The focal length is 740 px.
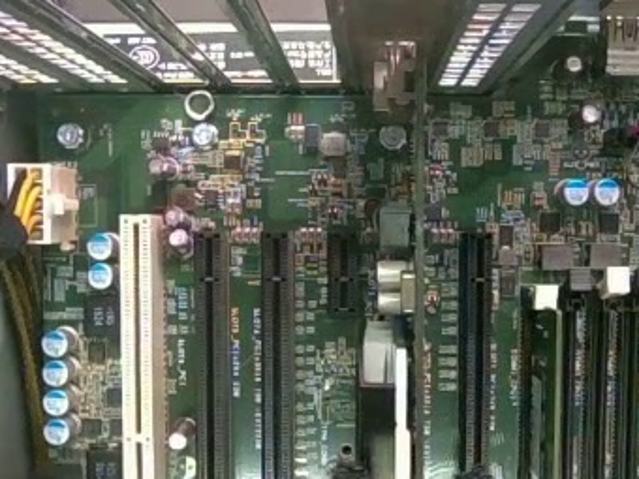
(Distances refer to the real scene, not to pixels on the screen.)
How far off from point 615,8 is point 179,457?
0.186 meters

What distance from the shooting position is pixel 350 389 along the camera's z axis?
0.234 m

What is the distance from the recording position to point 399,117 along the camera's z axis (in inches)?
9.06

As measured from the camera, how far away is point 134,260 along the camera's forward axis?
227 mm

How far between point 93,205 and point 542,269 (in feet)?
0.464

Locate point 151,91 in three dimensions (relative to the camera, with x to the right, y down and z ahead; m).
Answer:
(-0.051, -0.046, 0.234)

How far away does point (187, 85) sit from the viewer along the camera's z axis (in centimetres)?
22.6

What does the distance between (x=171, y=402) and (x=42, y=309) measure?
0.050 metres

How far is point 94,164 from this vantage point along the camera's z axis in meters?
0.237

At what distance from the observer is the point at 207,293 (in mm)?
234

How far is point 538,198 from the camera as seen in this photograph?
0.744ft

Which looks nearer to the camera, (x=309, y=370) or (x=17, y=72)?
(x=17, y=72)

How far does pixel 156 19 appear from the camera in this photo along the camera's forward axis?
16.0 cm

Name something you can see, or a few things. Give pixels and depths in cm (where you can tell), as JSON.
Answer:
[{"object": "graphics card", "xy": [399, 423]}, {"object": "motherboard", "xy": [570, 273], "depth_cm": 21.1}]

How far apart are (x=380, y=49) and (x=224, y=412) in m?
0.124

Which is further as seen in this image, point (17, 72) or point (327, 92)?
point (327, 92)

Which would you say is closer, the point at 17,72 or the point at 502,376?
the point at 17,72

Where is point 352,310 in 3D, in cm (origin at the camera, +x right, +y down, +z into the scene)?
(1.1, 2.3, 23.2)
